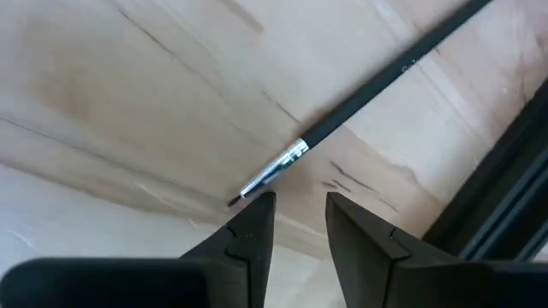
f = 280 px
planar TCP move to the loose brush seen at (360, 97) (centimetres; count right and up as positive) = +2, +4
